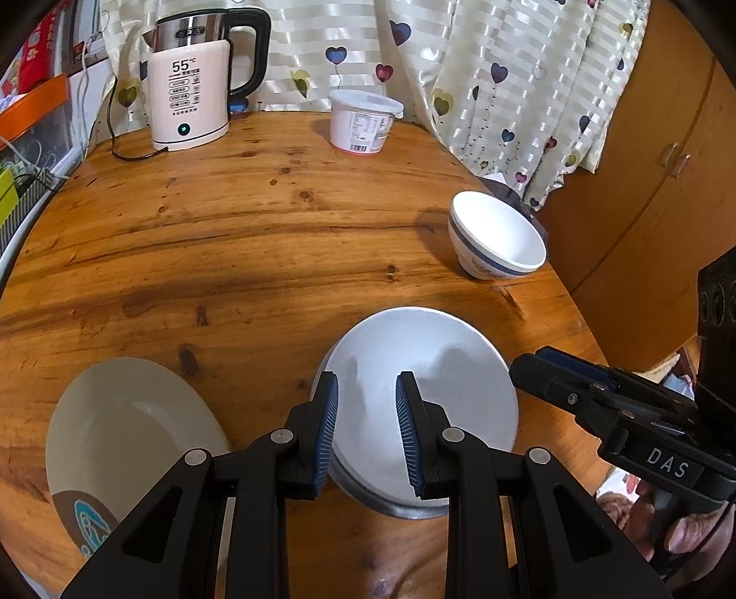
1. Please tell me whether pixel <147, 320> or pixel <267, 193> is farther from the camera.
pixel <267, 193>
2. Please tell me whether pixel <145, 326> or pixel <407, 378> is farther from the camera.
pixel <145, 326>
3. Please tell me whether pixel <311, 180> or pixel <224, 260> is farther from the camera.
pixel <311, 180>
